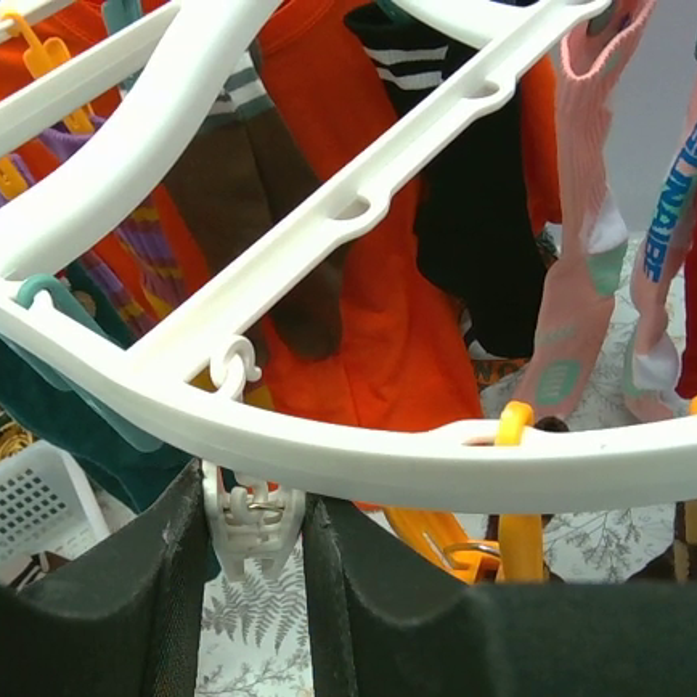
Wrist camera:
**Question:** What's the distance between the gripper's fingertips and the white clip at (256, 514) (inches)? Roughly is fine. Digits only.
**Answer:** 1

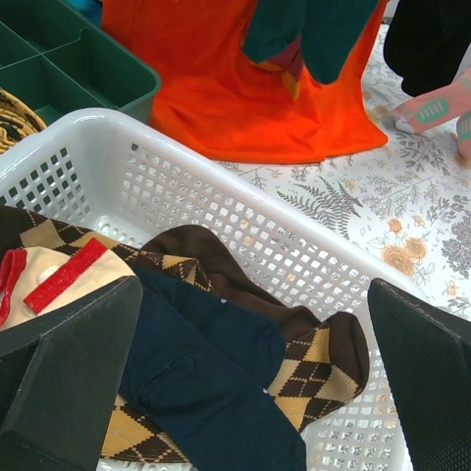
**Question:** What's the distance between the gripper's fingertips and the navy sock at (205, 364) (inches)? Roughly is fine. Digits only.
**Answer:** 7

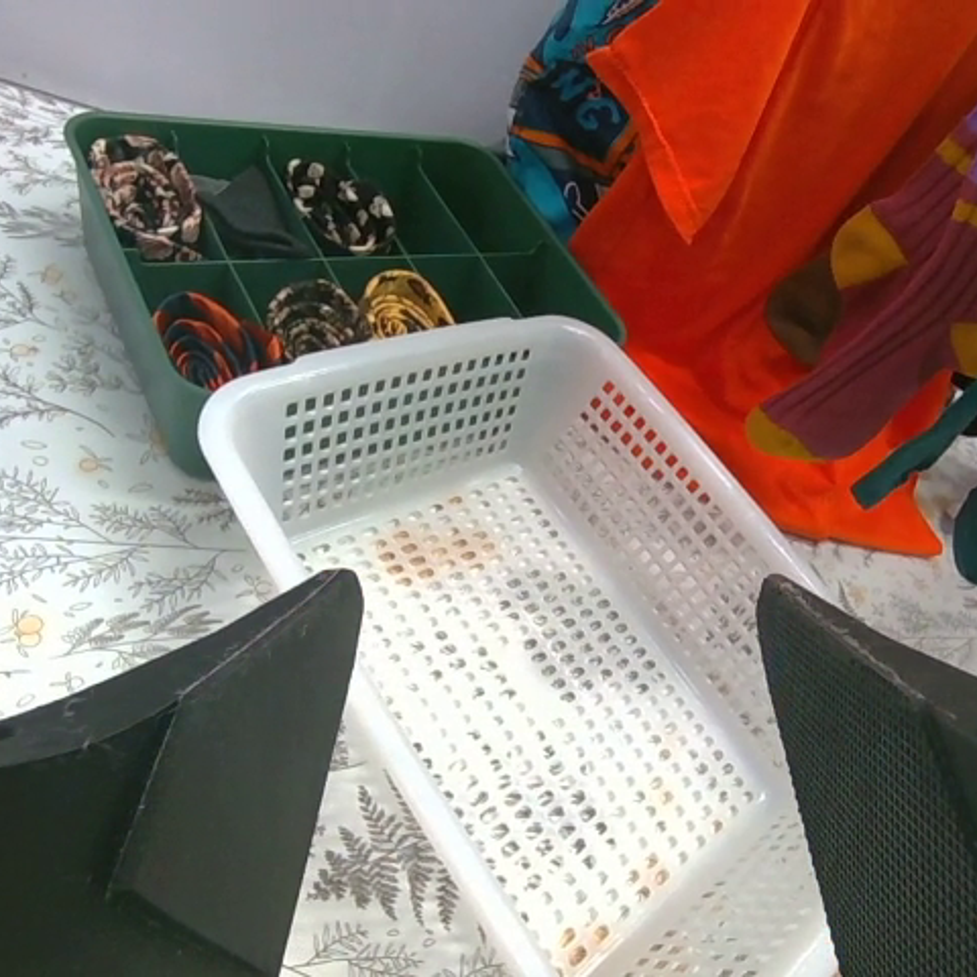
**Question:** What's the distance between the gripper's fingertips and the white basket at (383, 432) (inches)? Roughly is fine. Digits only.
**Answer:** 13

